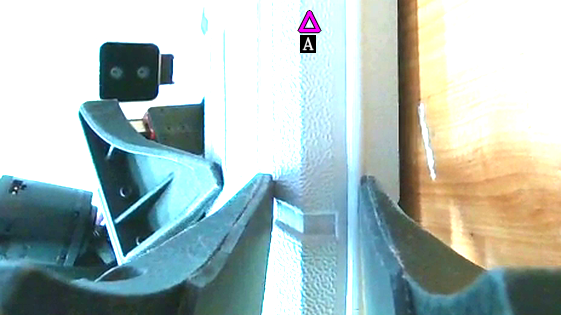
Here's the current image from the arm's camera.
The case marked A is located 5.2 cm from the end effector's fingertips.
